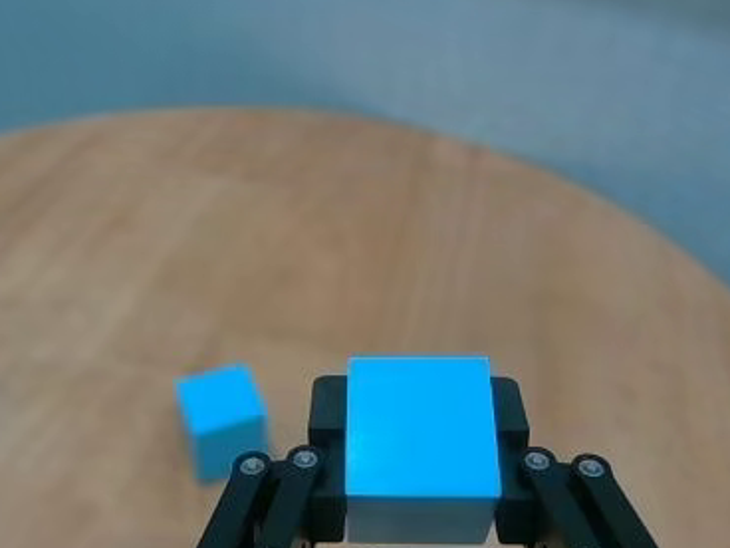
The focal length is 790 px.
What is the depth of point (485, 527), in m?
0.144
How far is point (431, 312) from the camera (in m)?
0.411
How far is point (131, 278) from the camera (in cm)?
42.2
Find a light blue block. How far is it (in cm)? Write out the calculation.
Pixel: (423, 451)
Edge pixels: (346, 450), (496, 450)
Size in the image = 496 - 346 = 150 px
Actual size ~ 2.7 cm
Distance = focal length * actual size / size in the image = 790 * 2.7 / 150 = 14.2 cm
